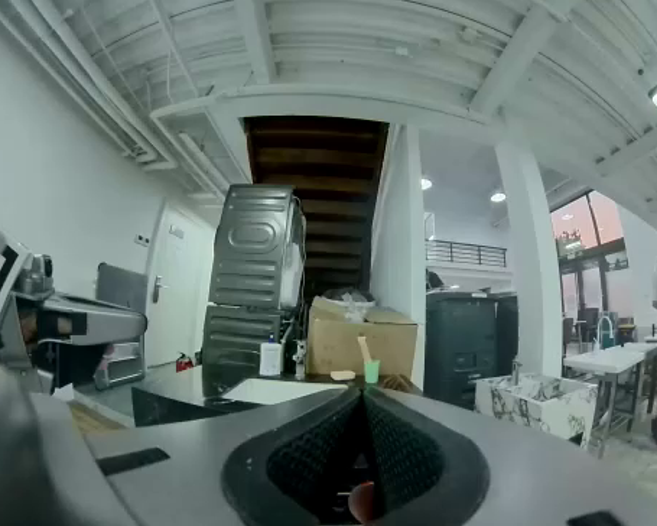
From where this photo was taken, how far away is the spot at pixel (467, 90)? Answer in a sentence.
Answer: The spot at pixel (467, 90) lies at roughly 1.35 m from the camera.
distance camera the spot at pixel (228, 211)
Answer in a sentence.
Answer: The z-distance from the camera to the spot at pixel (228, 211) is 1.46 m.
What's the length of the vector from the spot at pixel (467, 90) to the spot at pixel (228, 211)? Answer in a sentence.
Answer: A string stretched from the spot at pixel (467, 90) to the spot at pixel (228, 211) would measure 2.12 m.
How far off is the spot at pixel (514, 250) from whoever took this picture? Answer in a sentence.
Answer: The spot at pixel (514, 250) is at a depth of 1.29 m.
Estimate the distance from the camera to the spot at pixel (353, 207). Answer in a sentence.
Answer: Looking through the camera, the spot at pixel (353, 207) is about 2.38 m away.
Is the spot at pixel (485, 330) more than 0.62 m from where the picture was taken?
Answer: Yes
